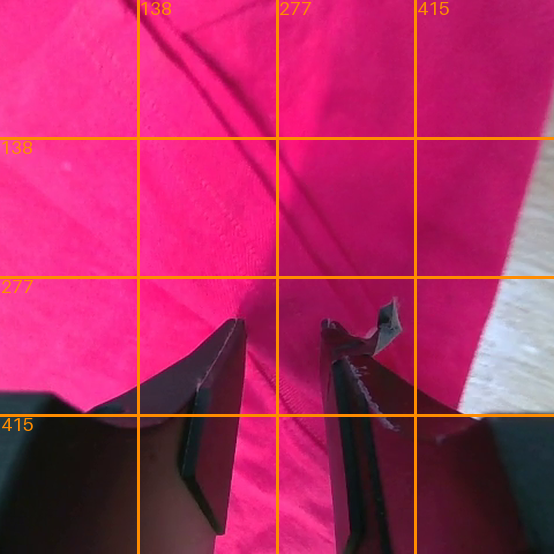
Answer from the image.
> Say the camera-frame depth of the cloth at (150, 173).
15.4 centimeters
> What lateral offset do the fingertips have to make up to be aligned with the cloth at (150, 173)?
4.5 centimeters to the left
